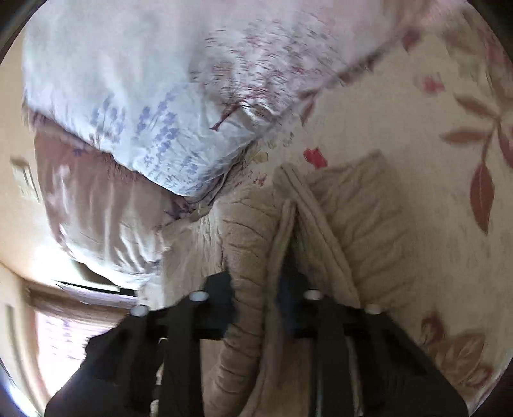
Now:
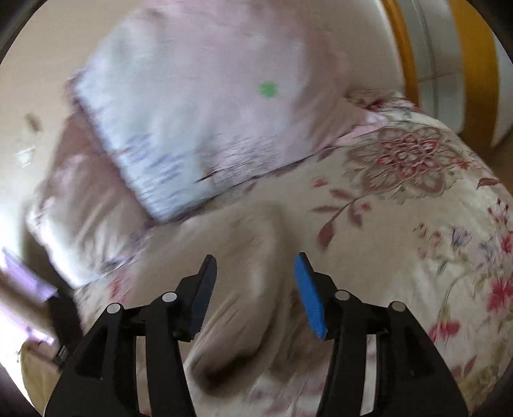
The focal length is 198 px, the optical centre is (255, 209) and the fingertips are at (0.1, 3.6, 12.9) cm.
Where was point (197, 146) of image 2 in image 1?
[190, 65]
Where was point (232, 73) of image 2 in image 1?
out of view
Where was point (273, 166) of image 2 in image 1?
[337, 67]
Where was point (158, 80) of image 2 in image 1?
[84, 17]
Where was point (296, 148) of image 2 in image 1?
[367, 28]
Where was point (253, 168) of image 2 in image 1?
[303, 76]
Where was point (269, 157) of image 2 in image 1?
[326, 51]
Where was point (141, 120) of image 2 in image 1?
[95, 83]
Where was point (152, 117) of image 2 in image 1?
[102, 70]
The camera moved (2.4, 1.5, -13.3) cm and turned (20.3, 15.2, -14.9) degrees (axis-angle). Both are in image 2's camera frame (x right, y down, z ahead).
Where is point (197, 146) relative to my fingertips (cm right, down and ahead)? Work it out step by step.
Same point in image 1: (190, 65)
Lens distortion: noticeable, but triangulation still works here
Without the rotation = (190, 65) rotated by (-20.3, -15.2, 14.9) degrees = (173, 128)
Disparity in x = 173 − 197 = -24 px
Pixels from centre = 173 − 255 = -82 px
Depth = (focal length × move right − pixels from centre × move ahead) / disparity = (198 × 2.4 − (-82) × (-13.3)) / (-24) = (475.2 − 1090.6) / (-24) = -615.4 / (-24) = 25.6 cm
Right of the camera ≈ -8.0 cm
Down from the camera ≈ -8.6 cm
Offset = (right, down, depth) − fingertips = (-8.0, -8.6, 25.6) − (0.1, 3.6, 12.9) = (-8.1, -12.2, 12.7) cm
Would the fingertips close on that exact spot? no
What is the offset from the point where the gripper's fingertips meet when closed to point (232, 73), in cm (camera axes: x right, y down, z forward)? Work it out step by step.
Same point in image 1: out of view, so can't triangulate
Estimated depth ≈ 20.6 cm
Right of the camera ≈ -2.9 cm
Down from the camera ≈ -17.1 cm
Offset = (right, down, depth) − fingertips = (-2.9, -17.1, 20.6) − (0.1, 3.6, 12.9) = (-3.0, -20.7, 7.7) cm
Would the fingertips close on that exact spot? no
